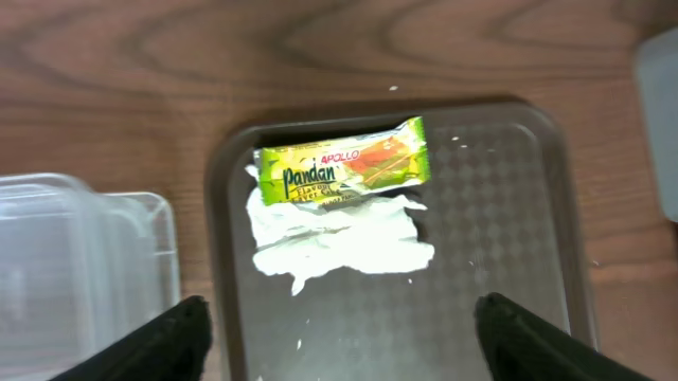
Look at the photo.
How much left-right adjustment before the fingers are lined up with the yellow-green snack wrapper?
Left by 0.5 inches
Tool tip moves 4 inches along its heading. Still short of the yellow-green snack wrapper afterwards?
Yes
